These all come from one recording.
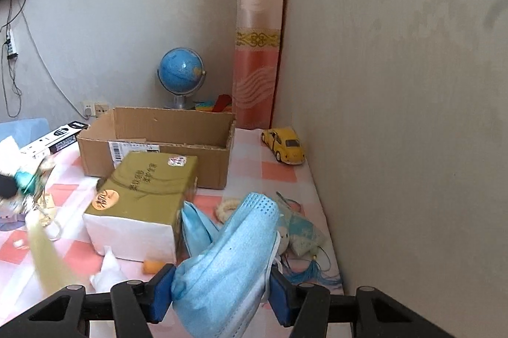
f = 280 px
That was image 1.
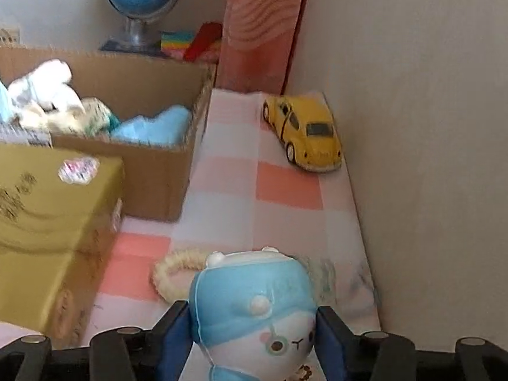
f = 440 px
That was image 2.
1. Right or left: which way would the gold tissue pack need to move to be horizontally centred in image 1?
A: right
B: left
A
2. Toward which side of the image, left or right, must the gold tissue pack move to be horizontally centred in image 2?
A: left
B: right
B
